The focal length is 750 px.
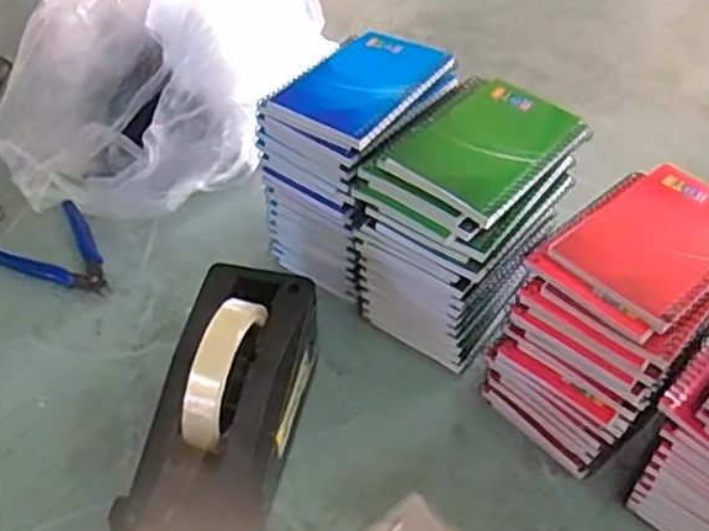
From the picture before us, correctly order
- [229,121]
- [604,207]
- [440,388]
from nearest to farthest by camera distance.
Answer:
[604,207]
[440,388]
[229,121]

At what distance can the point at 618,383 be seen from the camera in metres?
0.43

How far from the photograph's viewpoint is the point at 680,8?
106.1 cm

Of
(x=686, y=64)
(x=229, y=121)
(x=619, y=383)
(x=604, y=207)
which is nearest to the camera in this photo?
(x=619, y=383)

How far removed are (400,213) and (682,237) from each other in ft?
0.58

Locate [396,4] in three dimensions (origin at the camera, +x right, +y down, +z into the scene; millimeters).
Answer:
(59, -370, 1061)

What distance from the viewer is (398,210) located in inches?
19.98

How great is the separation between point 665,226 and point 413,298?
0.18 meters

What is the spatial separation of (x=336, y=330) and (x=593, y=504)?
0.23 m

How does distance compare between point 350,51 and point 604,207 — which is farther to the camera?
point 350,51

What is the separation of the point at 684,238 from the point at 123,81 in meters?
0.52

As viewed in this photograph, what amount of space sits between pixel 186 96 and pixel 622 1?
0.72 m

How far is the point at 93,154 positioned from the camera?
0.71m

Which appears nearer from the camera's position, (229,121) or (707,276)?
(707,276)

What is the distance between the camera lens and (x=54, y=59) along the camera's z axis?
692 millimetres

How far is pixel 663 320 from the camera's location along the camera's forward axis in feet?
1.37

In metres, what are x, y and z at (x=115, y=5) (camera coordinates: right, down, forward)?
(-0.225, -0.244, 0.704)

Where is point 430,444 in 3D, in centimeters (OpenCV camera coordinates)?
(5.5, 12.8, 53.5)

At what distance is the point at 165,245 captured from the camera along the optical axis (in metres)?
0.66

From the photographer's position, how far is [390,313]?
576 mm

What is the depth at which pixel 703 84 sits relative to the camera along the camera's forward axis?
2.976ft

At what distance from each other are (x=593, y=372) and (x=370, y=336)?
203 mm
